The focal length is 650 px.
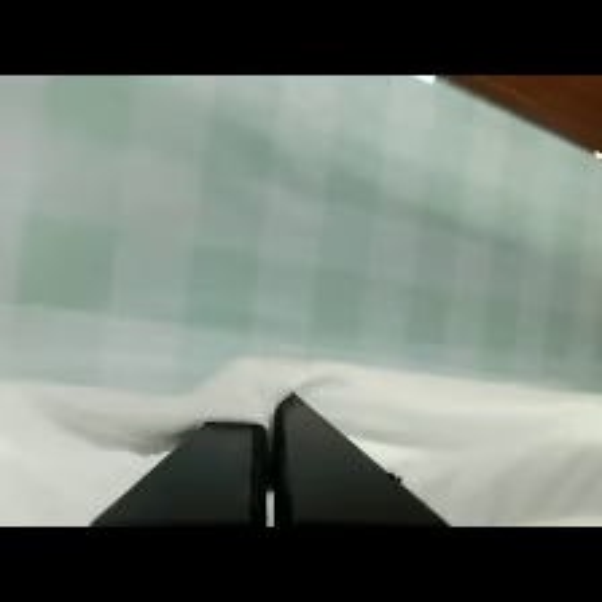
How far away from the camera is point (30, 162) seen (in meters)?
0.251
